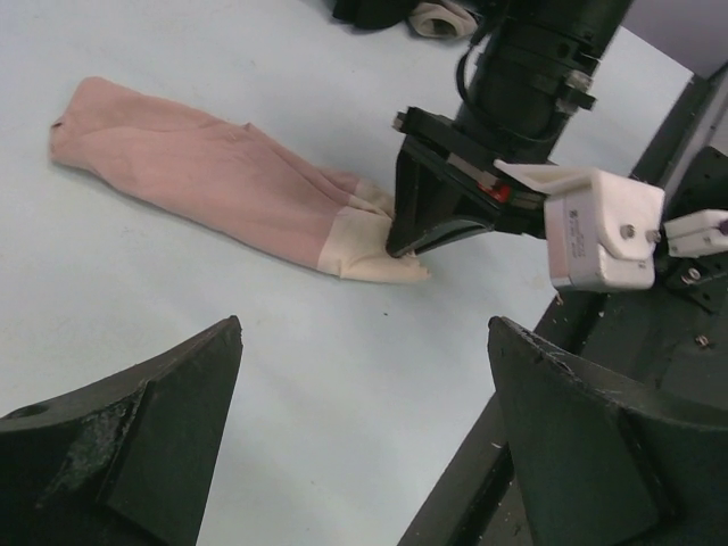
**Is the soft pale pink-beige cloth underwear at (218, 173) positioned to the left or right of the gripper in this frame? Tell me briefly.**
Left, as far as I can tell.

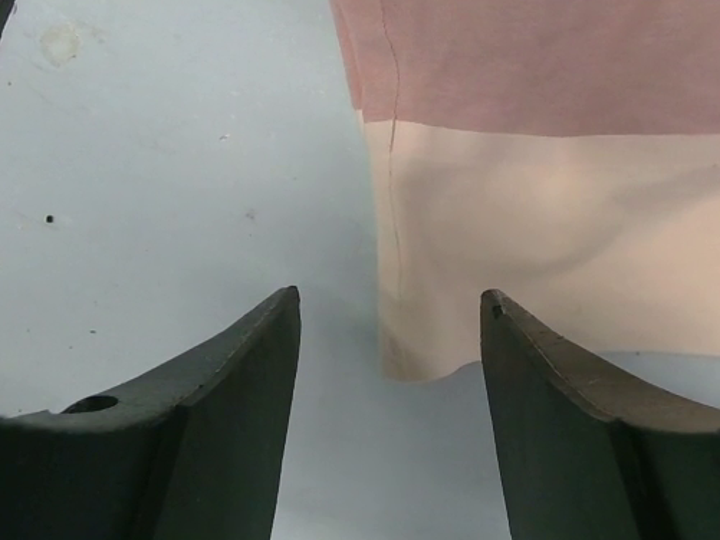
**Is the soft pale pink-beige cloth underwear at (594, 75) positioned to the left or right of the gripper in this frame? Tell me briefly.**
Right, as far as I can tell.

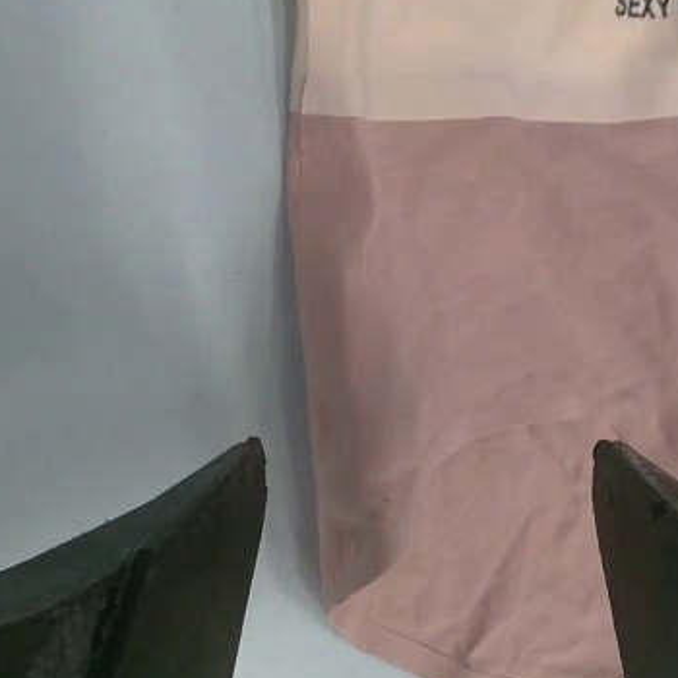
**Is the soft pale pink-beige cloth underwear at (628, 150) positioned to the left or right of the gripper in this frame? Tell me briefly.**
Right, as far as I can tell.

